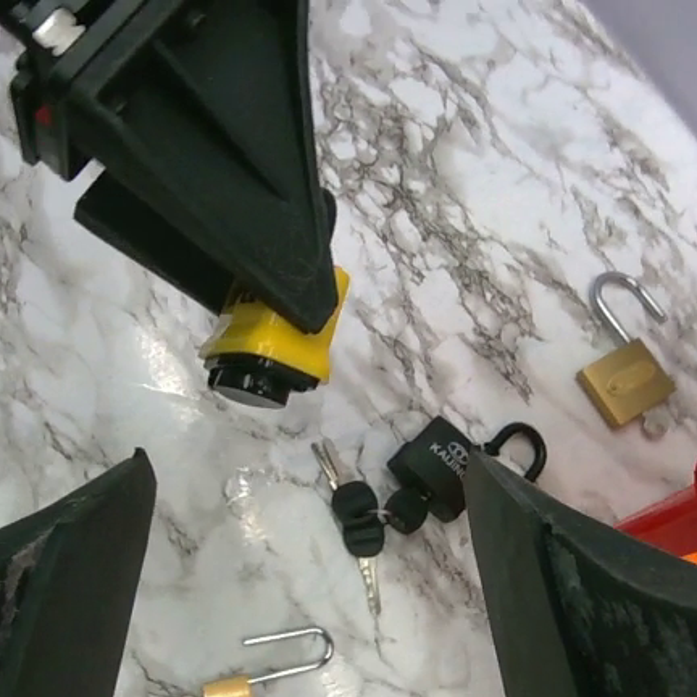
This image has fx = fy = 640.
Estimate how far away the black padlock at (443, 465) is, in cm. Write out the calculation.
Actual size ≈ 4.9 cm
Edge pixels: (419, 492), (468, 440)
Size in the image = √((468 − 419)² + (492 − 440)²) = 71 px
Distance from the camera = focal length × actual size / size in the image = 640 × 4.9 / 71 = 44.2 cm
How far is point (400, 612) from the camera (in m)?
0.40
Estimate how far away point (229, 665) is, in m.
0.37
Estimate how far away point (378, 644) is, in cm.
38.8
